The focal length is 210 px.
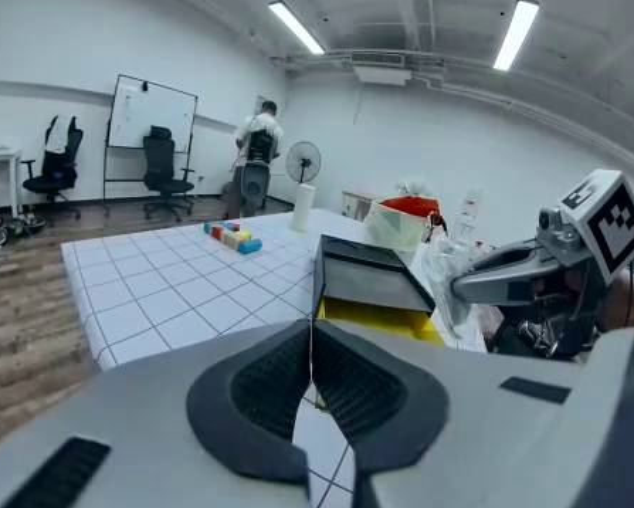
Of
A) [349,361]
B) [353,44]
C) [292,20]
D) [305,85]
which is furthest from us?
[305,85]

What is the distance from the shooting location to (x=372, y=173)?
12.000ft

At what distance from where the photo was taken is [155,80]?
1840mm

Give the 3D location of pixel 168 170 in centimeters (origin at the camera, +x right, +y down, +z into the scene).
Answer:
(-200.8, -105.1, 236.0)

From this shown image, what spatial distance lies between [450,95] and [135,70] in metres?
4.885

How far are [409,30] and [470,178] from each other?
99.14 inches

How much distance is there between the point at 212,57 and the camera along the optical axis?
2.282 meters

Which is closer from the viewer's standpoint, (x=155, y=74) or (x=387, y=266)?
(x=387, y=266)

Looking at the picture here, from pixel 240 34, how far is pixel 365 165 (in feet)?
10.971

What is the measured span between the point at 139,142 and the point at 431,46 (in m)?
4.588

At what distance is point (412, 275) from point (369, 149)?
376.3 cm

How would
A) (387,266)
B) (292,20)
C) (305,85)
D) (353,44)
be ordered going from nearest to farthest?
(387,266) < (292,20) < (353,44) < (305,85)

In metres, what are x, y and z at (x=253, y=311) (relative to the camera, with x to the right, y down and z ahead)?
(-0.105, 0.098, 0.351)

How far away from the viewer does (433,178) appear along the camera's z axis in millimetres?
3248

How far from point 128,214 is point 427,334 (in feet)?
10.153

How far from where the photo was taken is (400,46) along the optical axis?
2.449 metres

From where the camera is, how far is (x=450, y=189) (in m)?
3.177

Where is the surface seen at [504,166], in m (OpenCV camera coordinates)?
(3.127, -1.302, 2.706)

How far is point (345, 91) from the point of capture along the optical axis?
347.7 centimetres

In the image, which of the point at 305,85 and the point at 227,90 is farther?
the point at 305,85

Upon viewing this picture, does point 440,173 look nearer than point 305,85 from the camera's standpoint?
Yes

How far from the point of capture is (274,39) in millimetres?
2619

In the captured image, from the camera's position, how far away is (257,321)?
33.3 centimetres
